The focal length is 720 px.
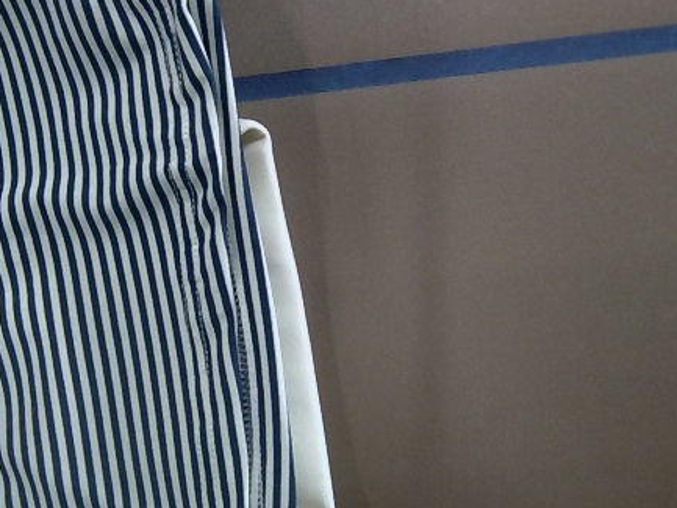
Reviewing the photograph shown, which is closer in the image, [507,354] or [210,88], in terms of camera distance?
[210,88]

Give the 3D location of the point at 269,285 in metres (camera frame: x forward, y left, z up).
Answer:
(0.274, 0.026, -0.012)

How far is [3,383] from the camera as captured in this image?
11.11 inches

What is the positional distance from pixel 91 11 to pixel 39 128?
51mm

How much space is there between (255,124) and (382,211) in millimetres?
60

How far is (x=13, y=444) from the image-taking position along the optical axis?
0.282 meters

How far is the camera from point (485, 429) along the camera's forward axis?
0.287 meters

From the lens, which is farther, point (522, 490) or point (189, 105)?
point (522, 490)

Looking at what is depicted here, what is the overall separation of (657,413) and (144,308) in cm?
20.2

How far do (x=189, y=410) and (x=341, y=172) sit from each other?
0.363ft

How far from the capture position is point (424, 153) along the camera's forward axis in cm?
28.5

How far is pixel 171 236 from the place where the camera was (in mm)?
274

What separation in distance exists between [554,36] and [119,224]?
0.597ft

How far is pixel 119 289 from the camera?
28.0 centimetres

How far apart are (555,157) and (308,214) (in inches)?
3.82

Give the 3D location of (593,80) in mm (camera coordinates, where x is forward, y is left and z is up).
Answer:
(284, -96, 66)

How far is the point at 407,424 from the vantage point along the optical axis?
0.287 meters

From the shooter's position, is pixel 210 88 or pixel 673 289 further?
pixel 673 289

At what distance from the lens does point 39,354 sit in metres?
0.282

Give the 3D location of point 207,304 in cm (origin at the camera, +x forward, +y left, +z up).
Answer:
(27.6, 5.1, -1.9)

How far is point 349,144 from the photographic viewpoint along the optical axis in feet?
0.935
